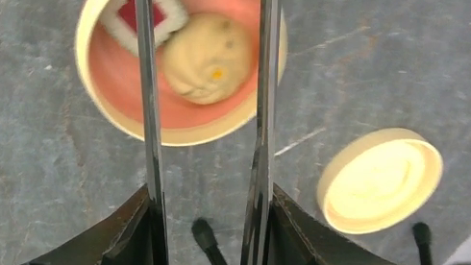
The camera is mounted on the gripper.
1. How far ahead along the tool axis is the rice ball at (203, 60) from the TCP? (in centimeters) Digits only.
11.2
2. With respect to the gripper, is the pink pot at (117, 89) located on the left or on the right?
left
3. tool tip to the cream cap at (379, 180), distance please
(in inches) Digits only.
11.5
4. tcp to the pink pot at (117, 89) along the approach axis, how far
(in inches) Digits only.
4.2
